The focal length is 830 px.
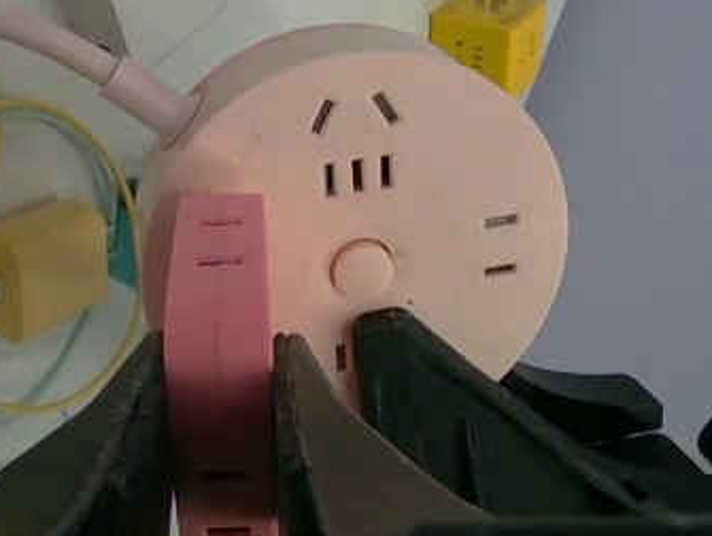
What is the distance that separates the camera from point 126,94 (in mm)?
167

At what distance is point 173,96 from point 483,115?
67mm

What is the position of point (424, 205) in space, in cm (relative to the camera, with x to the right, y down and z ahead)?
(1.5, -1.4, 18.7)

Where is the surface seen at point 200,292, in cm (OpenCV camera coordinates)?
(-2.5, 0.4, 13.2)

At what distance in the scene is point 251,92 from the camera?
0.167 metres

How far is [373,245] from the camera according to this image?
18.6 cm

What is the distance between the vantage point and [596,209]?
0.802m

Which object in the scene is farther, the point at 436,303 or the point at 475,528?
the point at 436,303

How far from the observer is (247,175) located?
0.173 metres

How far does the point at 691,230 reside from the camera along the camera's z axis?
0.770 metres

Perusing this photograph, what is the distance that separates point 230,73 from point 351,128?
2.9cm

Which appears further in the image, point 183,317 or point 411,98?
point 411,98

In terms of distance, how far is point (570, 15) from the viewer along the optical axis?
84.6 centimetres

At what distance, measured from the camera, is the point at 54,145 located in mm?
306

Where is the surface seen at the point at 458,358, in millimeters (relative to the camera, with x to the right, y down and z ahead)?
(23, 21, 199)

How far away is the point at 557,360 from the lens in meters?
0.789

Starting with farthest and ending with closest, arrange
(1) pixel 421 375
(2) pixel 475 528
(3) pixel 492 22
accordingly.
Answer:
(3) pixel 492 22 → (1) pixel 421 375 → (2) pixel 475 528

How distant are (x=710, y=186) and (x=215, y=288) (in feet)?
2.384

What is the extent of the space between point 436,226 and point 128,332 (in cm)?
23.2

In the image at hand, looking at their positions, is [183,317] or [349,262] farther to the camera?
[349,262]

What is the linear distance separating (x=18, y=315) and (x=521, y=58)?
1.262 feet

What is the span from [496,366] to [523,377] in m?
0.046

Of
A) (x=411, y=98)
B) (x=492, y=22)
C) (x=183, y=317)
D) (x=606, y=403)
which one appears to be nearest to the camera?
(x=183, y=317)
